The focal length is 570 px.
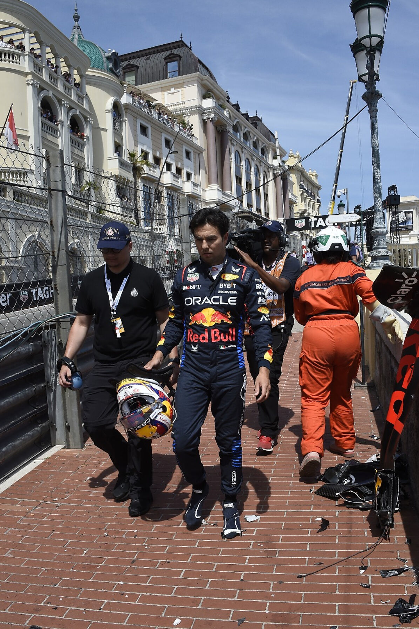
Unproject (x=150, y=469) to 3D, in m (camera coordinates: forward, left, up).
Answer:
(4.29, 0.45, -1.18)

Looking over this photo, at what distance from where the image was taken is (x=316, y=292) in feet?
15.6

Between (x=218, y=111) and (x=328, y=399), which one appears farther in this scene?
(x=218, y=111)

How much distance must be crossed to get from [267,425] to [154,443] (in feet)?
4.34

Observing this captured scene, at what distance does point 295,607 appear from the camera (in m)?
2.86

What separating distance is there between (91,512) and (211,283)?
1985 millimetres

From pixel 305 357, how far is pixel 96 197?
3.88m

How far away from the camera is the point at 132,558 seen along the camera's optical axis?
352 centimetres

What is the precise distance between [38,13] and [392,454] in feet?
89.3

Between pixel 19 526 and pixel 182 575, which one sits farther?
pixel 19 526

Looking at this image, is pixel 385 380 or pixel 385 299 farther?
pixel 385 380

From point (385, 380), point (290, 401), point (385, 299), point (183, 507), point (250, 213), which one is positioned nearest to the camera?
point (385, 299)

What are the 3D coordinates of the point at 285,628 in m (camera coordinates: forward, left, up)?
(2.71, -0.37, -1.52)

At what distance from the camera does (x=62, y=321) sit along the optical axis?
18.1 ft

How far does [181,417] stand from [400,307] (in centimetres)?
158

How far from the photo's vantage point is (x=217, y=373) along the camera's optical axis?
146 inches

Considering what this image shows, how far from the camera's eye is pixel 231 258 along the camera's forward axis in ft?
13.0

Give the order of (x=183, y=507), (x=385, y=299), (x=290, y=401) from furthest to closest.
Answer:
(x=290, y=401) → (x=183, y=507) → (x=385, y=299)

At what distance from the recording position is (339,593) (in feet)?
9.67

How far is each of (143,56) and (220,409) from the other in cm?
5540

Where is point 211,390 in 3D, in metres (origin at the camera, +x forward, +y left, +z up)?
(3.78, -0.01, -0.51)

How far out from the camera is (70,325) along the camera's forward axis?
220 inches

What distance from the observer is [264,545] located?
355cm
